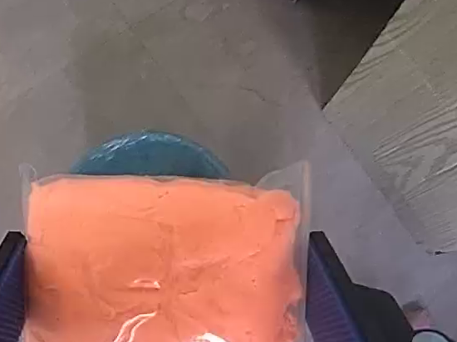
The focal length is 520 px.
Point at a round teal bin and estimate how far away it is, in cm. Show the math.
Pixel: (143, 150)
Edge pixels: (87, 152), (215, 156)
Size in the image = √((215 − 87)² + (156 − 152)²) = 128 px
Actual size ≈ 16.8 cm
Distance from the camera = focal length × actual size / size in the image = 520 × 16.8 / 128 = 68.2 cm
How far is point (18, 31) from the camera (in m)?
1.02
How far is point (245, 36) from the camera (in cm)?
100.7
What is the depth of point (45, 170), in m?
0.93
